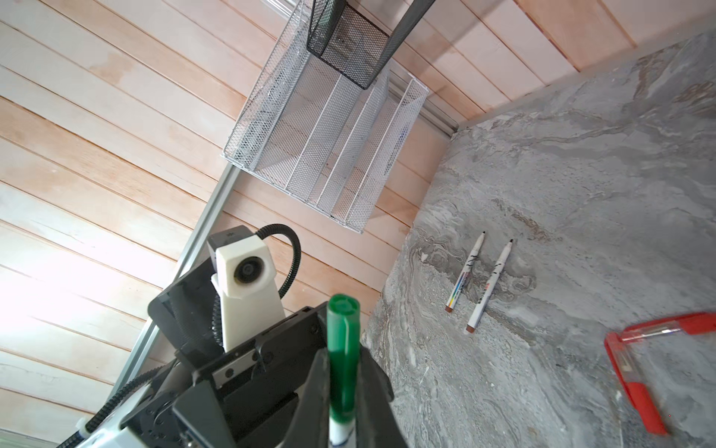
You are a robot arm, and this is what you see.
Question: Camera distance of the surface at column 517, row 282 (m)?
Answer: about 0.319 meters

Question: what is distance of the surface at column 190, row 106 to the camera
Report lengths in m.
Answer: about 0.549 meters

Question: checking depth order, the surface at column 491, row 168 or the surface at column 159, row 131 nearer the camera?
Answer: the surface at column 491, row 168

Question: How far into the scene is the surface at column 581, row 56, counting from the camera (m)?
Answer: about 0.381 meters

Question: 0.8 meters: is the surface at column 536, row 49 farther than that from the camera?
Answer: no

